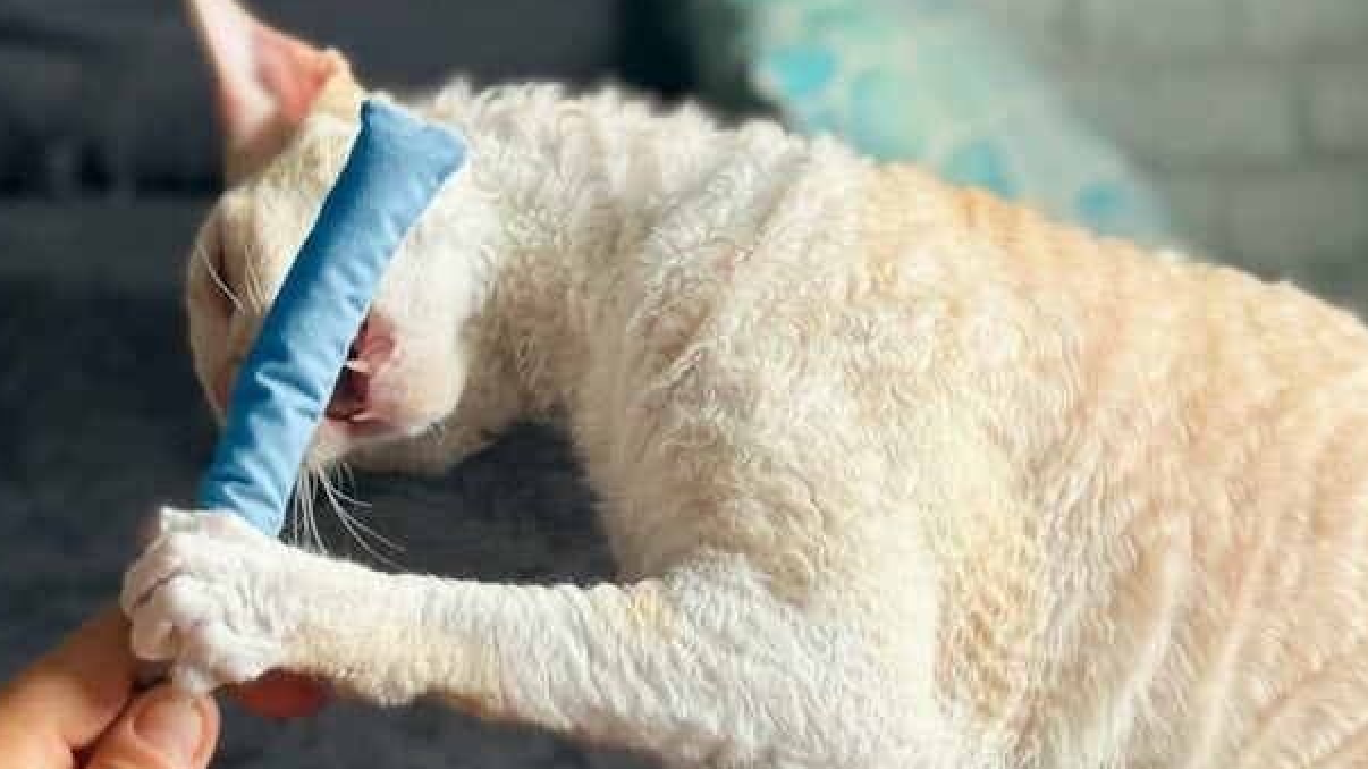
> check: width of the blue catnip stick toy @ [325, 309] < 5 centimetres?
yes
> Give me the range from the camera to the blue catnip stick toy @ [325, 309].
approx. 970 millimetres
